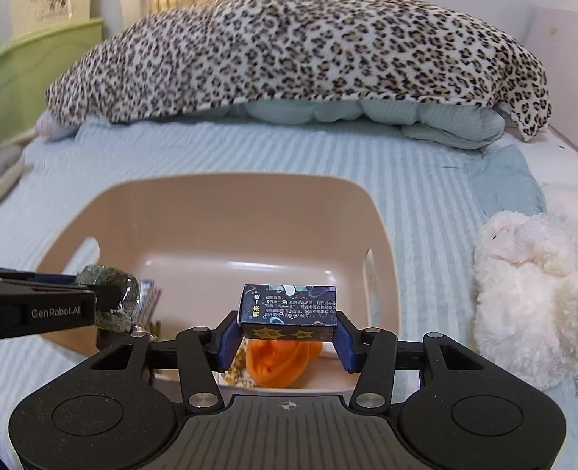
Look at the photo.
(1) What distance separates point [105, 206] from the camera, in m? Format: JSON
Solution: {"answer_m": 0.27}
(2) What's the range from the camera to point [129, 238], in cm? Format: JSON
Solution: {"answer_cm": 31}
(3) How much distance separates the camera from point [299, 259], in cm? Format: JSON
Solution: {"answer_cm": 32}
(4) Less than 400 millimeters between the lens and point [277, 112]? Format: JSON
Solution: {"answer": false}
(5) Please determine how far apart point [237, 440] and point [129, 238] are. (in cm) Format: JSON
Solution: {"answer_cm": 33}
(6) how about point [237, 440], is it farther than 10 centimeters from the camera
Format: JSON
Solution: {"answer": false}
